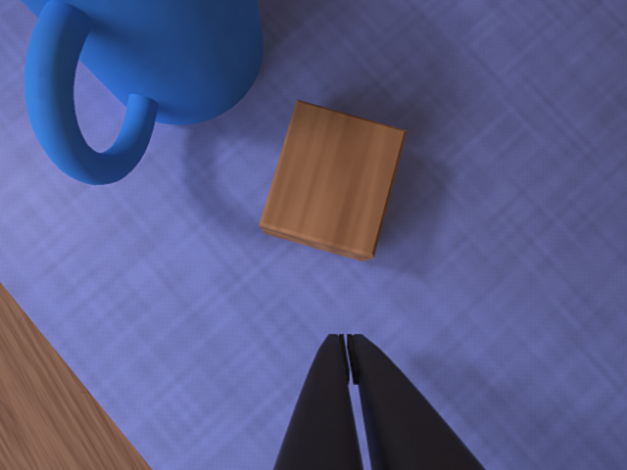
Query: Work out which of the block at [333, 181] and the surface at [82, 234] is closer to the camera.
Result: Closer: the block at [333, 181]
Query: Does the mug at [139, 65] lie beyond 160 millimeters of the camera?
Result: no
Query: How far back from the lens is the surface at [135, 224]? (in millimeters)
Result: The depth is 163 millimeters.
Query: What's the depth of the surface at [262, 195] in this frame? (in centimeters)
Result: Roughly 16.6 centimeters from the viewpoint.
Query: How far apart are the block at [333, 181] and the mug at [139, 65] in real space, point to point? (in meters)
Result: It comes to 0.069 meters.
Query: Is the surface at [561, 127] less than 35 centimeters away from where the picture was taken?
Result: yes
